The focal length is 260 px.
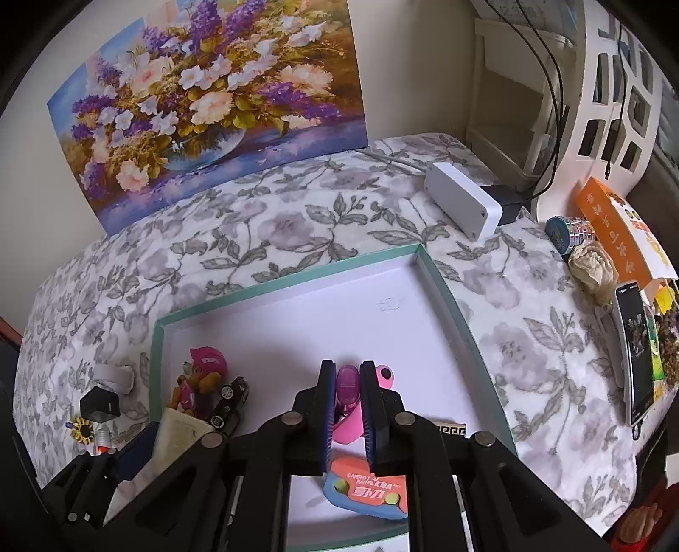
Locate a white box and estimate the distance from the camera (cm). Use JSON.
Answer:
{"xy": [463, 204], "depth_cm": 26.7}

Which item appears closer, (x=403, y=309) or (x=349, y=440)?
(x=349, y=440)

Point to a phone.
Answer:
[634,352]

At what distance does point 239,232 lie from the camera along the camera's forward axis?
1.050ft

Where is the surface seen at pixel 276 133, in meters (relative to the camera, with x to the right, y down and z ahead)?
(-0.111, -0.273, 0.356)

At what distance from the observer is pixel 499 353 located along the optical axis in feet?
0.68

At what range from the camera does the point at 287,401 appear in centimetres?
20.5

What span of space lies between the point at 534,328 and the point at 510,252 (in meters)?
0.10

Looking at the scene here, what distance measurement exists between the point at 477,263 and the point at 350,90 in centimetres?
32.8

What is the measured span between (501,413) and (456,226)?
22.1 cm

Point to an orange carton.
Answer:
(611, 224)

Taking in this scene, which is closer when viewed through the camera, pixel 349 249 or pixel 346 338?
pixel 346 338

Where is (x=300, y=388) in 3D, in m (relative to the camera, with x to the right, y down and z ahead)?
(-0.037, 0.075, 0.210)

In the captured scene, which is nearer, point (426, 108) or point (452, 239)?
point (452, 239)

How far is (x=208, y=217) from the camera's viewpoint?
35.1 cm

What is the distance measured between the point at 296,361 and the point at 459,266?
0.19 metres

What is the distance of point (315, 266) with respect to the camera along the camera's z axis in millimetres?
279

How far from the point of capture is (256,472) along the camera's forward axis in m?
0.05

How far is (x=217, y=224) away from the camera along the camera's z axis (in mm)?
338

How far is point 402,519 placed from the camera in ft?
0.46
